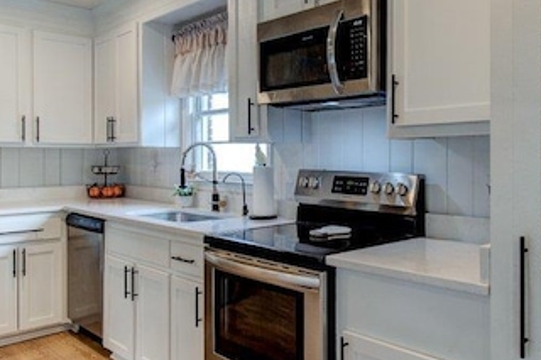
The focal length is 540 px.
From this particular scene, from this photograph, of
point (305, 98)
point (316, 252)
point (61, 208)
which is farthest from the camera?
point (61, 208)

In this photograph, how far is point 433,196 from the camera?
2239 millimetres

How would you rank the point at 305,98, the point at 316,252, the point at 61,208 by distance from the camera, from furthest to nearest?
1. the point at 61,208
2. the point at 305,98
3. the point at 316,252

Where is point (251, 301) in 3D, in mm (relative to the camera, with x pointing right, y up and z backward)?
(-73, -491, -2216)

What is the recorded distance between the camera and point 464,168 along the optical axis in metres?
2.13

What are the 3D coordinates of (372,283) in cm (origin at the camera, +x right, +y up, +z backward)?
(34, -34, -177)

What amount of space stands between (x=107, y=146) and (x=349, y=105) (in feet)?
8.03

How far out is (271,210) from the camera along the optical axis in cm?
296

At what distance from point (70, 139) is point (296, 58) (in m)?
2.47

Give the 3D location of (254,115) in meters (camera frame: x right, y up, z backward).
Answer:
(-0.08, 0.33, -2.76)

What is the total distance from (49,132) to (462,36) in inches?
128

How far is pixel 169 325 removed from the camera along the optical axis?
2.81 m

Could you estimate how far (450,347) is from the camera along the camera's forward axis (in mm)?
1541

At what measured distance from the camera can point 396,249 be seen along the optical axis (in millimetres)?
1982

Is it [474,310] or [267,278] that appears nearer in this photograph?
[474,310]

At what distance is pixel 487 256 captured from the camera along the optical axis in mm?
1425

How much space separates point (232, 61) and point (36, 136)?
194cm

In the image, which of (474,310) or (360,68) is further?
(360,68)

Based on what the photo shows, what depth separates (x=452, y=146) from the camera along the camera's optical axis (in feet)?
7.10

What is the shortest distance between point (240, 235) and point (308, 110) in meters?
0.80

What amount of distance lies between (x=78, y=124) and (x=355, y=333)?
10.3 ft

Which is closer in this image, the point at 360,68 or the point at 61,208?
the point at 360,68

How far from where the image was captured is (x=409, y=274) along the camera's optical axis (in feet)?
5.29
